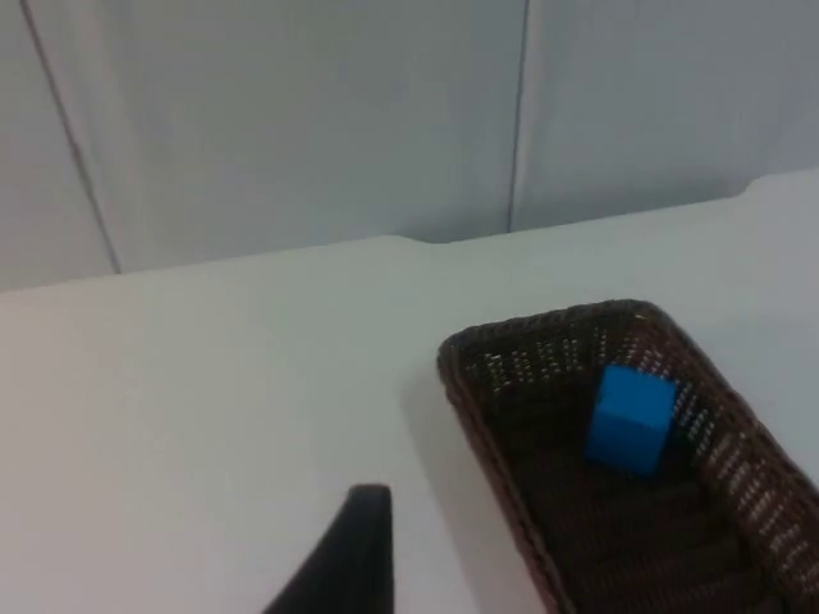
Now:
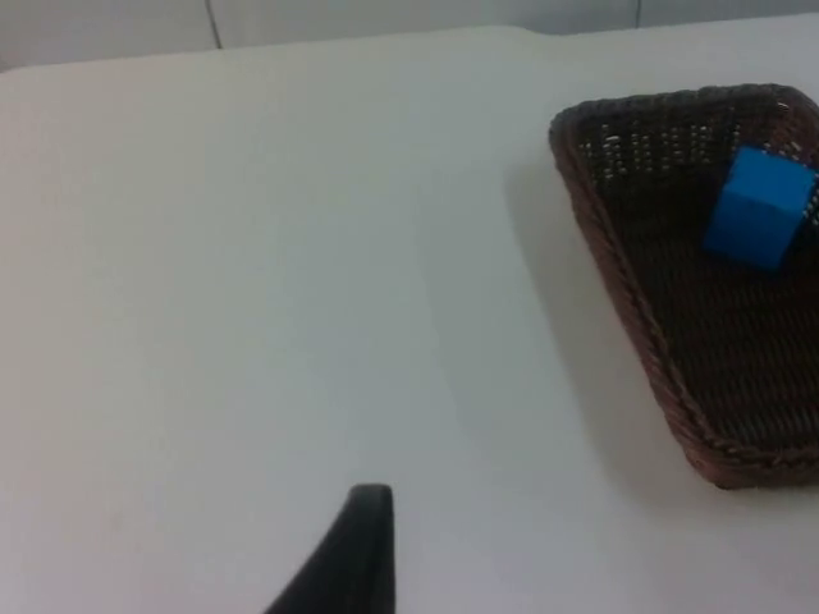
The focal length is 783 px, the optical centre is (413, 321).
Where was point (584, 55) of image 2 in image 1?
[464, 260]
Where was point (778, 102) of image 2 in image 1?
[636, 315]
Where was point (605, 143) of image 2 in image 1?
[490, 362]
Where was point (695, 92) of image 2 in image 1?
[564, 312]
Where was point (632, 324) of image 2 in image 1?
[528, 558]
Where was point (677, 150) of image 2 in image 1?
[553, 362]
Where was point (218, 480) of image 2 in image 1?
out of view
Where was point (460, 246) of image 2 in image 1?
[363, 469]
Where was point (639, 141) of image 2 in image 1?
[519, 357]
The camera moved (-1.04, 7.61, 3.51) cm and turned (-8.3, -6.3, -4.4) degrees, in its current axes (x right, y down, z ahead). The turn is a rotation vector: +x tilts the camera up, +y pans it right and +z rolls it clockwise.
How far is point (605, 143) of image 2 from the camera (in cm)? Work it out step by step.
Same point in image 1: (490, 362)
Lens distortion: small
Without the rotation = (490, 362) rotated by (8.3, 6.3, 4.4) degrees = (580, 257)
Shift in y = 257 - 143 = 114 px
Pixels from centre = 257 - 321 = -64 px
Depth = (focal length * move down - pixels from centre * move ahead) / shift = (783 * 7.61 - (-64) * 3.51) / 114 = (5958.63 - (-224.64)) / 114 = 6183.27 / 114 = 54.2 cm
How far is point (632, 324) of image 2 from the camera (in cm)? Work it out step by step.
Same point in image 1: (528, 558)
Lens distortion: small
Without the rotation = (528, 558) rotated by (8.3, 6.3, 4.4) degrees = (598, 453)
Shift in y = 453 - 324 = 129 px
Pixels from centre = 453 - 321 = 132 px
Depth = (focal length * move down - pixels from centre * move ahead) / shift = (783 * 7.61 - 132 * 3.51) / 129 = (5958.63 - 463.32) / 129 = 5495.31 / 129 = 42.6 cm
